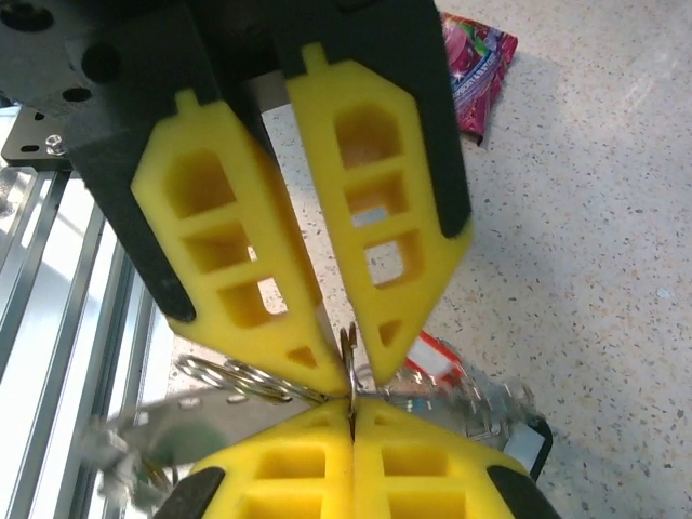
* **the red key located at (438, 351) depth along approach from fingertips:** 11 cm.
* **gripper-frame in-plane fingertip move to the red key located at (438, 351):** Right: 4 cm and down: 7 cm.
